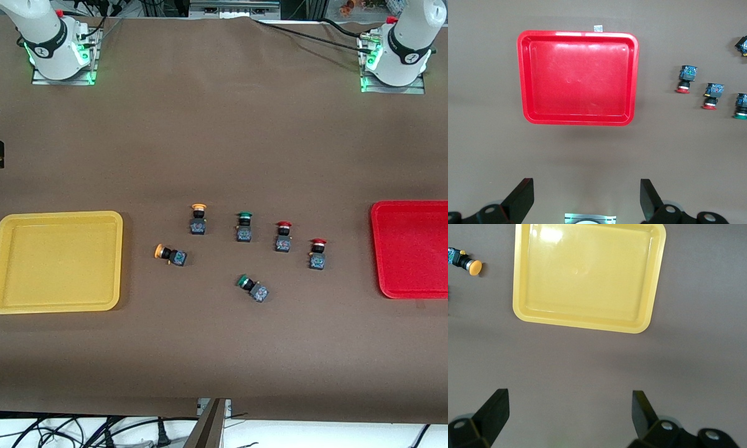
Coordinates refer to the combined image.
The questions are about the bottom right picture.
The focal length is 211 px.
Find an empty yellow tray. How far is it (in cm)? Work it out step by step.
Location: (587, 268)
Opposite edges: (514, 261), (658, 277)
Span in pixels = sqrt((658 - 514)^2 + (277 - 261)^2) = 145 px
Real span: about 33.7 cm
Distance from the camera = focal length * real span / span in pixels = 211 * 33.7 / 145 = 49.0 cm
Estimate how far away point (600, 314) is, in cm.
53.4
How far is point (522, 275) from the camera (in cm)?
49.8
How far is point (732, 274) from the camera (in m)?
0.508
